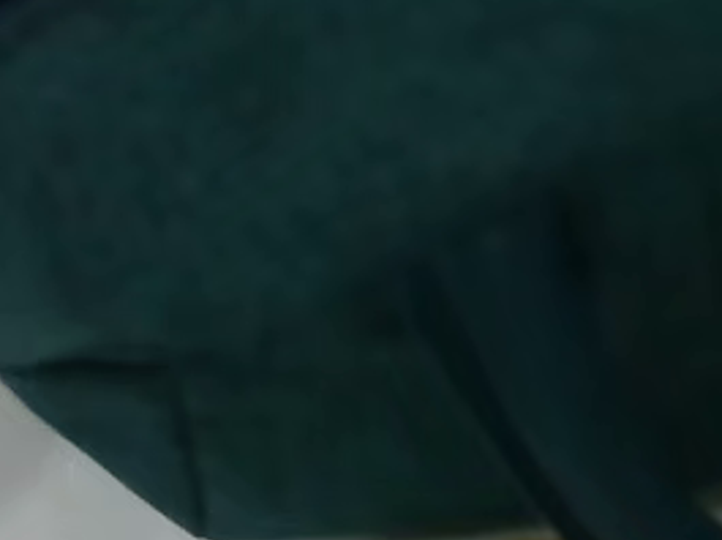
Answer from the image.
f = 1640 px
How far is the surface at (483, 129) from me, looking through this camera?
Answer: Roughly 18.5cm.
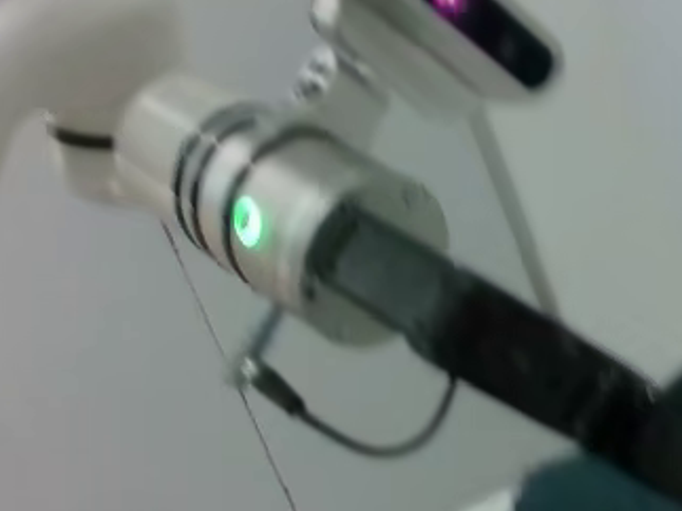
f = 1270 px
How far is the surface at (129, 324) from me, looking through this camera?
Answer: Roughly 133.2cm.
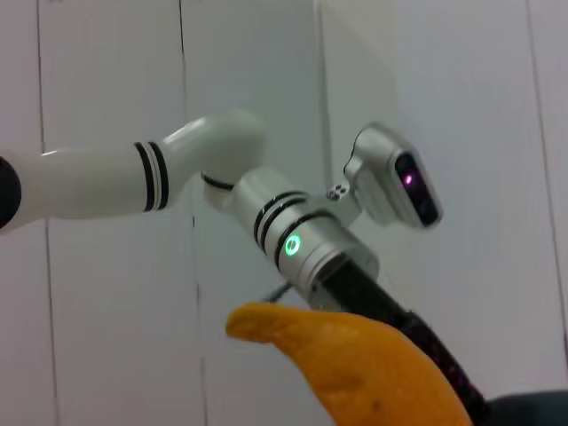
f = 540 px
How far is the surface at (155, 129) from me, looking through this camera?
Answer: Roughly 128.8cm.
